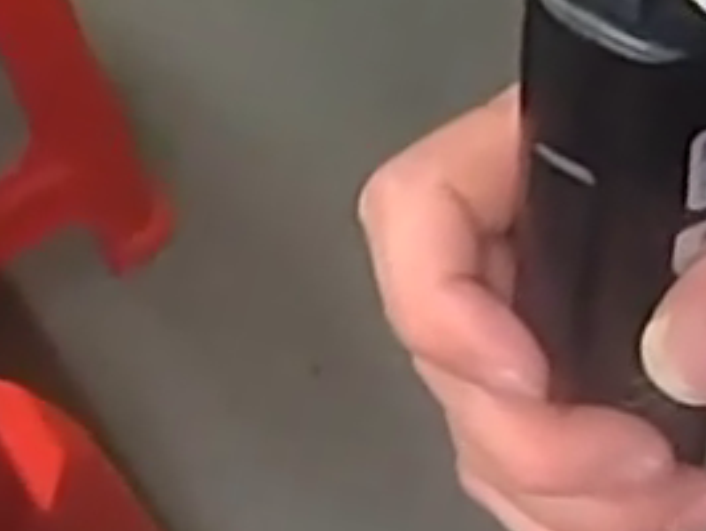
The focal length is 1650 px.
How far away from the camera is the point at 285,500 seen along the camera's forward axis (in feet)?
4.38

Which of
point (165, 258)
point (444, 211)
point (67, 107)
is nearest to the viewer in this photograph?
point (444, 211)

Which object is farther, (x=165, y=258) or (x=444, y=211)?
(x=165, y=258)

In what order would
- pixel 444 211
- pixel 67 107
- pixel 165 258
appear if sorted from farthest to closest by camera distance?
pixel 165 258 > pixel 67 107 > pixel 444 211

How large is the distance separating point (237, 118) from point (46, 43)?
0.27m

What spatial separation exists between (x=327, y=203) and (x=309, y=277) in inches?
2.65

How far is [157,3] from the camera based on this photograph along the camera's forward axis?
148.8 cm

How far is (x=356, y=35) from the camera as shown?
1508 millimetres

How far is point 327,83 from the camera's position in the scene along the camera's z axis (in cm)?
147.5

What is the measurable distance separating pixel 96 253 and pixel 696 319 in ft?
3.73

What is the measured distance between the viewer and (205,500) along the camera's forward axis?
1.32m

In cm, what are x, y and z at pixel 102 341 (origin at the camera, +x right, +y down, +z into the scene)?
(-20.7, 6.2, 135.2)

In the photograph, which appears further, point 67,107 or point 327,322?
point 327,322

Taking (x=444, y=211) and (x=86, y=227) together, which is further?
(x=86, y=227)

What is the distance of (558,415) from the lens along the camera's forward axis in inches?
11.65

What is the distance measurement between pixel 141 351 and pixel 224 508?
150mm

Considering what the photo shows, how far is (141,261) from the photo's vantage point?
1.39 metres

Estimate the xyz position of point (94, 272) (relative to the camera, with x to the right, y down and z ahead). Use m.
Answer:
(-0.216, 0.005, 1.371)

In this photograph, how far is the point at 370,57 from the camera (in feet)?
4.91

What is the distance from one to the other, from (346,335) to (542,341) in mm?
1121

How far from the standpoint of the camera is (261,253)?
4.637 ft

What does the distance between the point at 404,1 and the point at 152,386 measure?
17.30 inches

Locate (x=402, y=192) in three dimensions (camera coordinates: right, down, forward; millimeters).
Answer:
(9, -13, 293)
